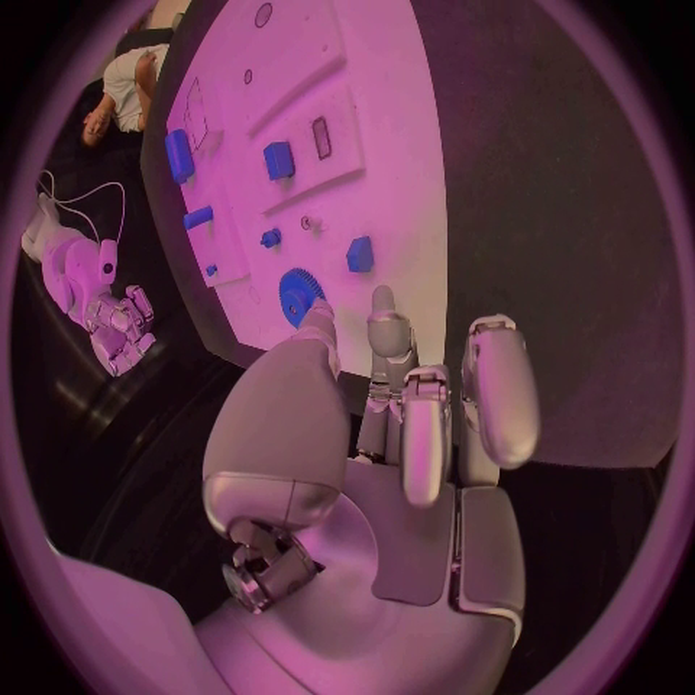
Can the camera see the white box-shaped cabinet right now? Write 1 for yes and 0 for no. 0
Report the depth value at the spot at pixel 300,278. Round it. 18 centimetres.
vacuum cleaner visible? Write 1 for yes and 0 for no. 0
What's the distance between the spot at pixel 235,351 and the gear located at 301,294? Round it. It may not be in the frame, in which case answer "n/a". 30 centimetres.
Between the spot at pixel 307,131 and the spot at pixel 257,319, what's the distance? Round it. 23 centimetres.
